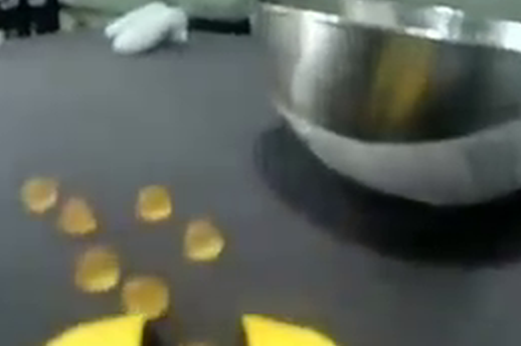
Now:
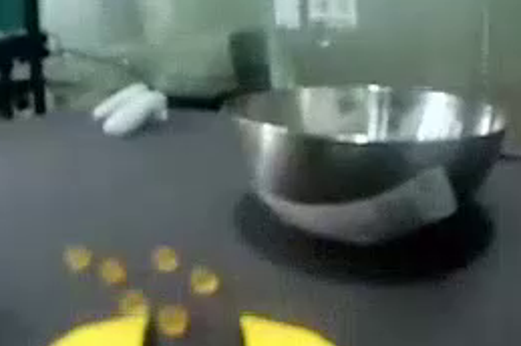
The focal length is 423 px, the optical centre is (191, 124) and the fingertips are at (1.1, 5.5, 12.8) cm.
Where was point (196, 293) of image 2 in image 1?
[192, 258]
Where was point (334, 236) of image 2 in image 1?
[394, 189]
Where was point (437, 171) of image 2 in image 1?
out of view
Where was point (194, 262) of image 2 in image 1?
[192, 214]
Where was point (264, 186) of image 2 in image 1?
[302, 113]
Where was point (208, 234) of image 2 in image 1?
[219, 177]
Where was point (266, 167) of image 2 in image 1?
[307, 87]
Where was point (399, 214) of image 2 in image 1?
[489, 167]
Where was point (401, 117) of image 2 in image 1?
[482, 39]
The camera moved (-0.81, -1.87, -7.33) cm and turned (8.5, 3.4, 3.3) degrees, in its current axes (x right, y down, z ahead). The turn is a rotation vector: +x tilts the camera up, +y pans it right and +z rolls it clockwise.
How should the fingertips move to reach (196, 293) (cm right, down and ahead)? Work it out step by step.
In image 1: (192, 258)
Lens distortion: too large to triangulate
Estimated depth ≈ 22.8 cm
Right of the camera ≈ 0.3 cm
Down from the camera ≈ 9.7 cm
From the fingertips = (right, down, depth) − fingertips = (0.3, 9.7, 22.8) − (1.1, 5.5, 12.8) = (-0.8, 4.2, 10.0) cm
Between the fingers? no
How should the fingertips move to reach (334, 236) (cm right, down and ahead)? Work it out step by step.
In image 1: (394, 189)
Lens distortion: too large to triangulate
Estimated depth ≈ 23.9 cm
Right of the camera ≈ 8.7 cm
Down from the camera ≈ 6.8 cm
From the fingertips = (right, down, depth) − fingertips = (8.7, 6.8, 23.9) − (1.1, 5.5, 12.8) = (7.6, 1.3, 11.1) cm
Between the fingers? no
